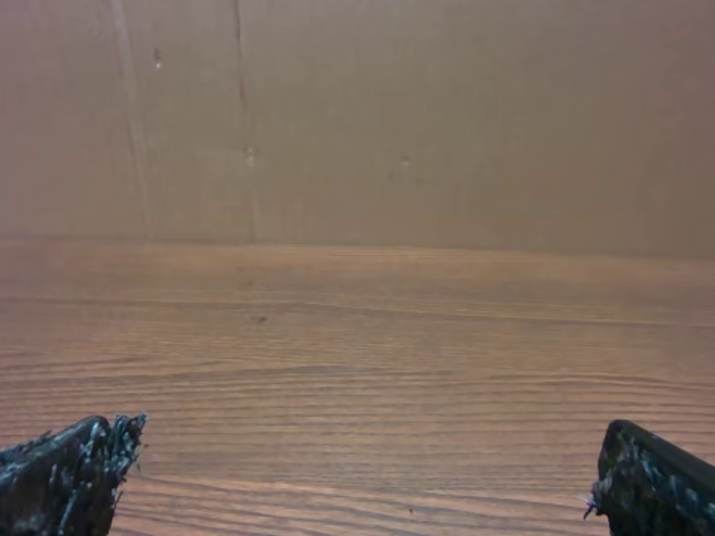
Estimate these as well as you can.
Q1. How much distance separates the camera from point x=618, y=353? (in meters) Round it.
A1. approx. 0.42 m

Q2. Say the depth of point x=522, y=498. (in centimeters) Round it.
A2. approx. 29 cm

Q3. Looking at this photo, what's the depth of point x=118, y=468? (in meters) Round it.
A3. approx. 0.09 m

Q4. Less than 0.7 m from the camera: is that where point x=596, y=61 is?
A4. yes

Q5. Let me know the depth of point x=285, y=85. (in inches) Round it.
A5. approx. 22 in

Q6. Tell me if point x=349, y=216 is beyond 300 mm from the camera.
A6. yes

